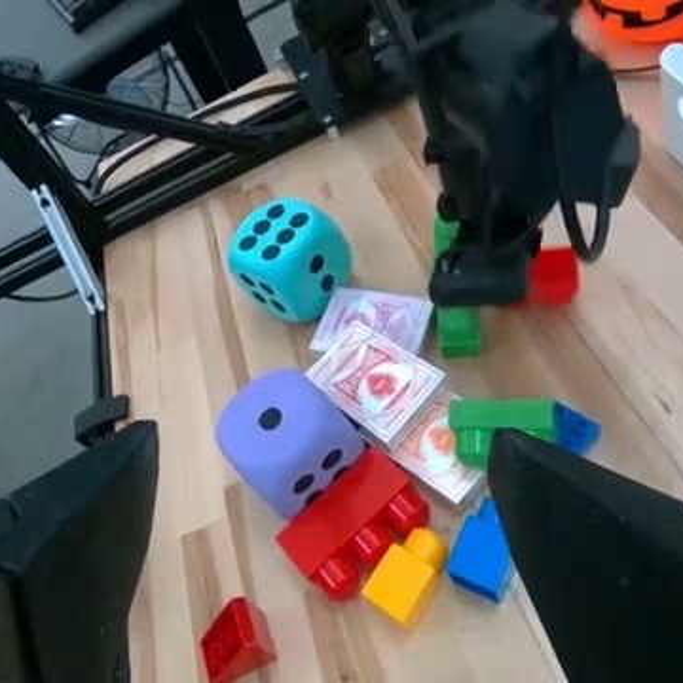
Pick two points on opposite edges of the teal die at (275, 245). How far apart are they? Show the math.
Actual size ≈ 9.8 cm
Edges: (244, 220), (330, 291)
Size in pixels = sqrt((330 - 244)^2 + (291 - 220)^2) = 112 px
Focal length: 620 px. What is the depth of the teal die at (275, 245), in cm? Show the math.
Distance from the camera = focal length * actual size / size in pixels = 620 * 9.8 / 112 = 54.2 cm
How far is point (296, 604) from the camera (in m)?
0.426
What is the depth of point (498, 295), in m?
0.363
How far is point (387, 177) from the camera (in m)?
0.627
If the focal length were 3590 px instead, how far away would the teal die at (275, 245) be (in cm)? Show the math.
Distance from the camera = focal length * actual size / size in pixels = 3590 * 9.8 / 112 = 314.1 cm
